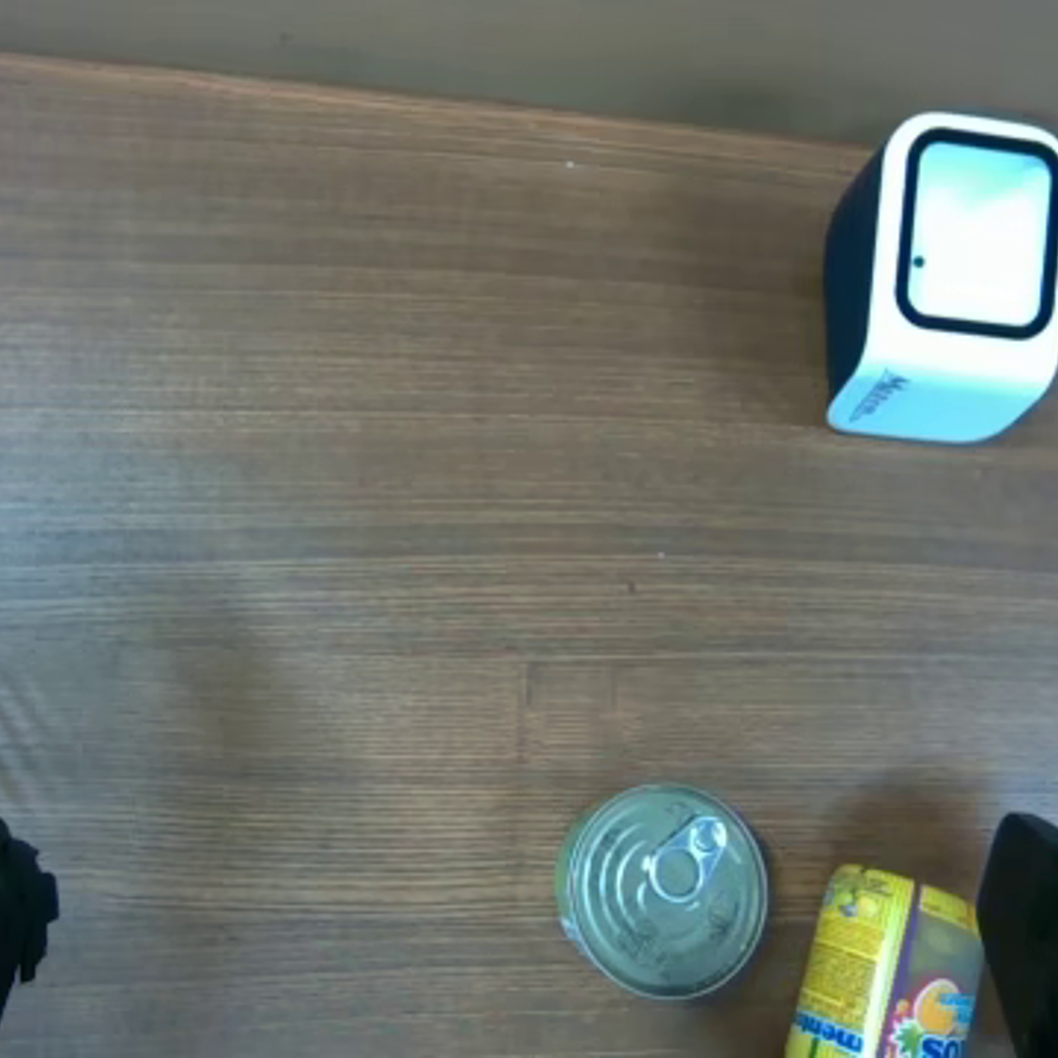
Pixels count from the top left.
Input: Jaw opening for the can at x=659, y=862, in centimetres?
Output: 7.7 cm
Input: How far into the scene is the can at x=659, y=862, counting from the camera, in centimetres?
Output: 35.2 cm
